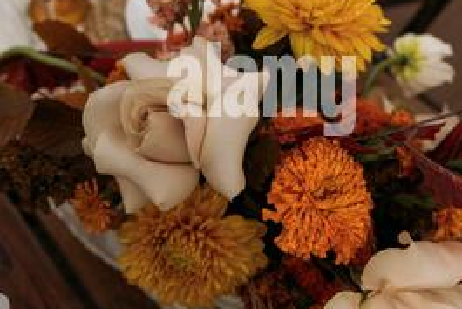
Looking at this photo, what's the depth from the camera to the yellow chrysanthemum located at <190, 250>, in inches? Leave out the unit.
20.8
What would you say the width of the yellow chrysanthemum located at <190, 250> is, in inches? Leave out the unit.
3.4
